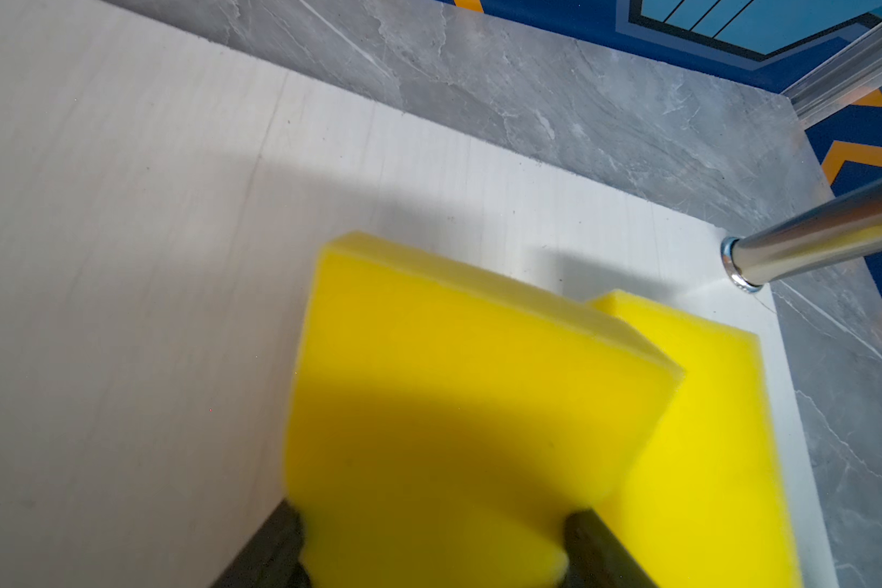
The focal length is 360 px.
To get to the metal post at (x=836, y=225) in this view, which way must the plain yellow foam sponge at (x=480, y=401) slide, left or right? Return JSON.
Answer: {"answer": "right"}
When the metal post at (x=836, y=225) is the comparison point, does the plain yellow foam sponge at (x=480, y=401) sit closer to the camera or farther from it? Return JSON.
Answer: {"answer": "closer"}
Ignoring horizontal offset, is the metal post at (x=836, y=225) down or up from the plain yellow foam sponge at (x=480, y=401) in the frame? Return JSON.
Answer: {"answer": "up"}
